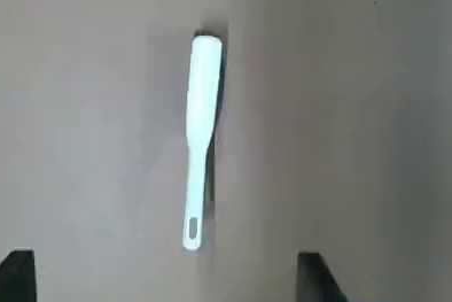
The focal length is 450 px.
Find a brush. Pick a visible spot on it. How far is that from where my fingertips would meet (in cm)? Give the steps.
Where the fingertips would meet: at (168, 260), depth ~ 15.6 cm
Brush: at (202, 131), depth ~ 58.1 cm
Ahead = object depth - fingertip depth = 58.1 - 15.6 = 42.5 cm
Right of the fingertips ~ 2.1 cm
Down from the fingertips ~ -3.0 cm
Total distance = sqrt(ahead**2 + right**2 + down**2) = sqrt(42.5**2 + 2.1**2 + (-3.0)**2) = 42.7 cm
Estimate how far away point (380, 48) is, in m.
0.620
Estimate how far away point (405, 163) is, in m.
0.644
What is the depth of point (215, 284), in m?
0.668
